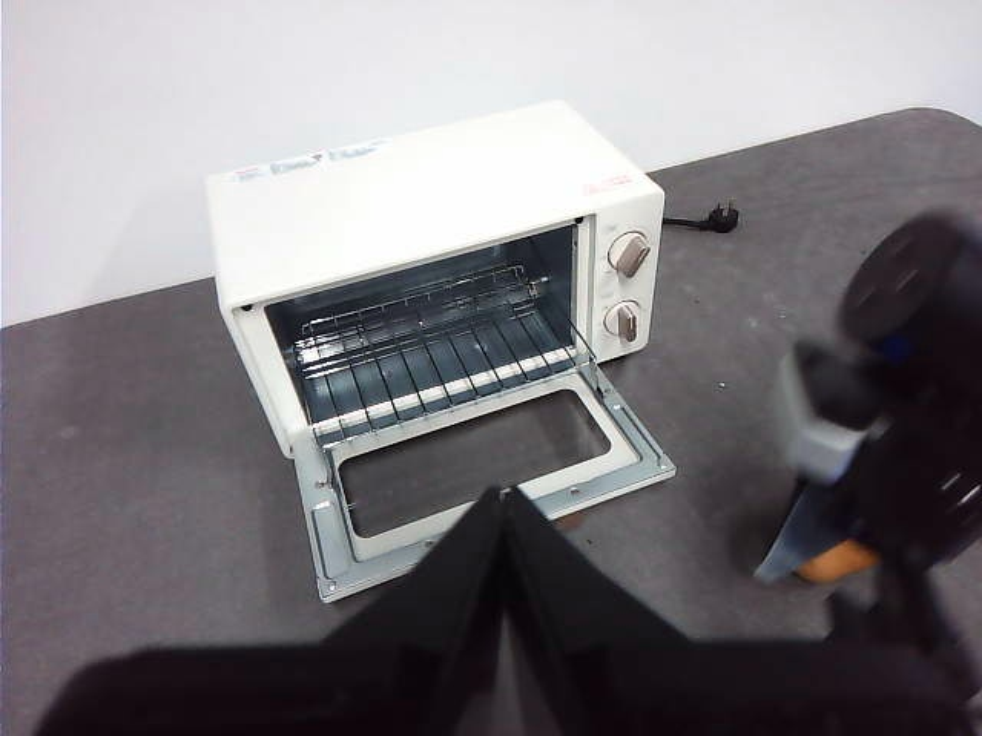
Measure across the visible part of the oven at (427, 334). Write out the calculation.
True span ≈ 35.6 cm
Edges: (256, 394), (658, 254)
Span in the image = √((658 - 256)² + (394 - 254)²) = 426 px
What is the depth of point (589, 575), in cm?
9.4
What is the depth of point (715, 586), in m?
0.537
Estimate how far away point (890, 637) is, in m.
0.352
